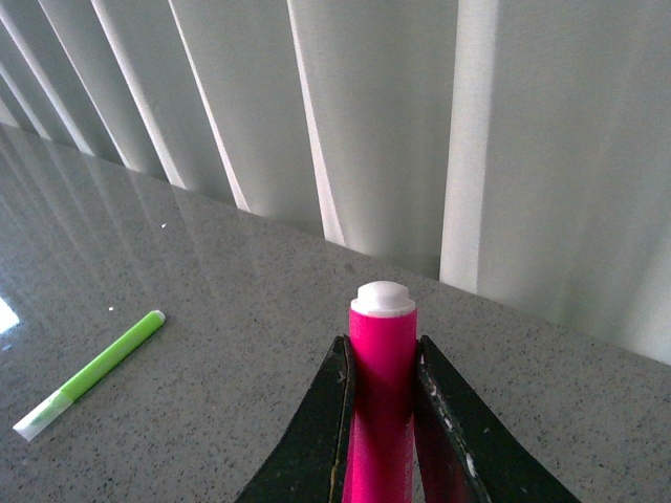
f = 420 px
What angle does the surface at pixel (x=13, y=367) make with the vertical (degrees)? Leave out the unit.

90

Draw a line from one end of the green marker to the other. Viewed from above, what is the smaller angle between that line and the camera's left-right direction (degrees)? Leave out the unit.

56

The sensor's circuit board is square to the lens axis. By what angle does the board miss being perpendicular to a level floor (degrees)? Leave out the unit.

37

